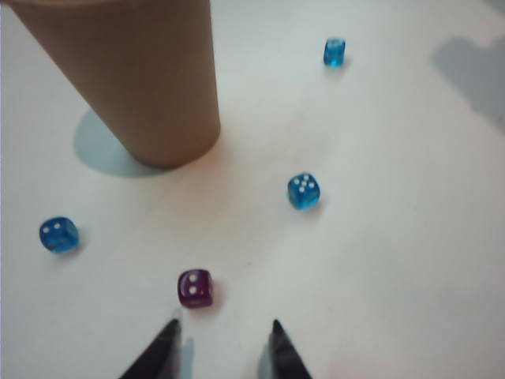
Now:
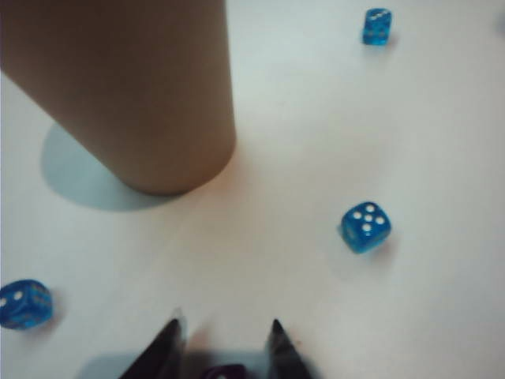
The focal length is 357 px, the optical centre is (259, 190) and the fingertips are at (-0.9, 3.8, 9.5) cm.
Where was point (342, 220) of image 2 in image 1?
[287, 186]
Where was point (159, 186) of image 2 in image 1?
[159, 160]
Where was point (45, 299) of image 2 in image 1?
[75, 232]
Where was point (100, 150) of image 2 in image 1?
[119, 127]
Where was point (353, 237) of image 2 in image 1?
[293, 197]
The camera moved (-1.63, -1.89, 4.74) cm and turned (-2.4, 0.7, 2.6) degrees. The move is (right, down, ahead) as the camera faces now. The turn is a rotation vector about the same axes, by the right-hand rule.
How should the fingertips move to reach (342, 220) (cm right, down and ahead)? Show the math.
In image 1: (287, 186)
Lens distortion: small
With the camera's turn undone = (287, 186) rotated by (2.4, -0.7, -2.6) degrees = (282, 170)
Parallax in x = 282 - 342 = -60 px
Pixels from centre = 282 - 259 = 23 px
Depth = (focal length * move right - pixels from centre * move ahead) / parallax = (357 * (-1.63) - 23 * 4.74) / (-60) = (-581.91 - 109.02) / (-60) = -690.93 / (-60) = 11.5 cm
Right of the camera = (x - centre x) * depth / focal length = (342 - 259) * 11.5 / 357 = 2.7 cm
Down from the camera = (y - centre y) * depth / focal length = (220 - 190) * 11.5 / 357 = 1.0 cm
From the fingertips = (right, down, depth) - fingertips = (2.7, 1.0, 11.5) - (-0.9, 3.8, 9.5) = (3.6, -2.8, 2.0) cm
Would closing now pinch that exact spot? no
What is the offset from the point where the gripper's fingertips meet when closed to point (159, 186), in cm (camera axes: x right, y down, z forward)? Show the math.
In image 1: (159, 160)
Lens distortion: small
With the camera's turn undone = (159, 160) rotated by (2.4, -0.7, -2.6) degrees = (152, 149)
Parallax in y = 149 - 186 = -37 px
Pixels from centre = 149 - 190 = -41 px
Depth = (focal length * move down - pixels from centre * move ahead) / parallax = (357 * (-1.89) - (-41) * 4.74) / (-37) = (-674.73 - (-194.34)) / (-37) = -480.39 / (-37) = 13.0 cm
Right of the camera = (x - centre x) * depth / focal length = (159 - 259) * 13.0 / 357 = -3.6 cm
Down from the camera = (y - centre y) * depth / focal length = (186 - 190) * 13.0 / 357 = -0.1 cm
From the fingertips = (right, down, depth) - fingertips = (-3.6, -0.1, 13.0) - (-0.9, 3.8, 9.5) = (-2.7, -3.9, 3.5) cm
Would closing now pinch that exact spot? no
